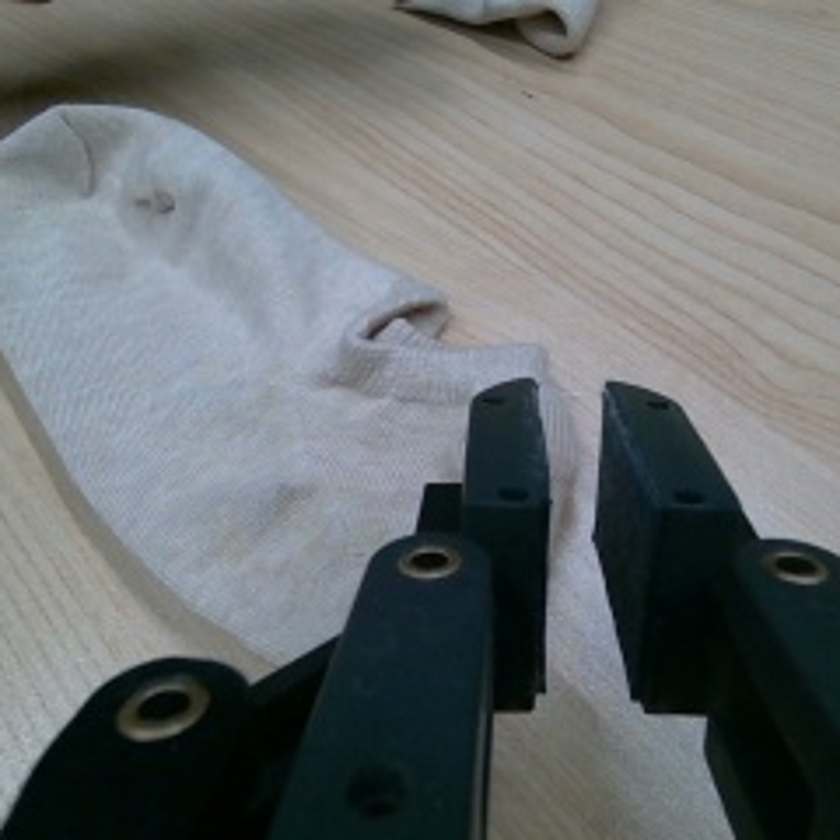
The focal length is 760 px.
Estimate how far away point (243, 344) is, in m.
0.175
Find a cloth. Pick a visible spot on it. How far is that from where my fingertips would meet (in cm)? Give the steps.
Where the fingertips would meet: pixel (566, 464), depth ≈ 11.2 cm
Cloth: pixel (243, 379), depth ≈ 16.7 cm
Ahead = object depth − fingertip depth = 16.7 − 11.2 = 5.5 cm
Right of the fingertips ≈ -6.6 cm
Down from the fingertips ≈ -1.5 cm
Straight-line distance = √(ahead² + right² + down²) = √(5.5² + (-6.6)² + (-1.5)²) = 8.7 cm
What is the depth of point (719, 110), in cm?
23.5
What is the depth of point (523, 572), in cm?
7.7
